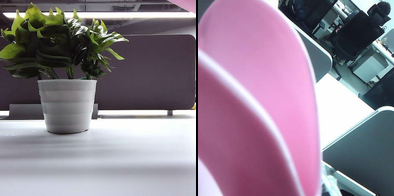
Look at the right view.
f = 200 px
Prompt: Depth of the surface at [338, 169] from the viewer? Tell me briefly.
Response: It's roughly 75.2 cm from the lens.

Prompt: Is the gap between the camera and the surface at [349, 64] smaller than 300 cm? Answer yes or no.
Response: No.

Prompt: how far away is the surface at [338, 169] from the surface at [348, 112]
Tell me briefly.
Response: My estimate is 47.6 cm.

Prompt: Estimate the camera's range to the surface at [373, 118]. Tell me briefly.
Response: It's about 59.0 cm away.

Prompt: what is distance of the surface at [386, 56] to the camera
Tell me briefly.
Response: 362.9 cm.

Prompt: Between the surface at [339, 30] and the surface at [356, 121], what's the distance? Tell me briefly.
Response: roughly 217.4 cm

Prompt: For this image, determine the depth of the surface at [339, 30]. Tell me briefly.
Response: Around 299.3 cm.

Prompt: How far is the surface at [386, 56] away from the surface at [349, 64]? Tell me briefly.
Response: That's roughly 84.5 cm.

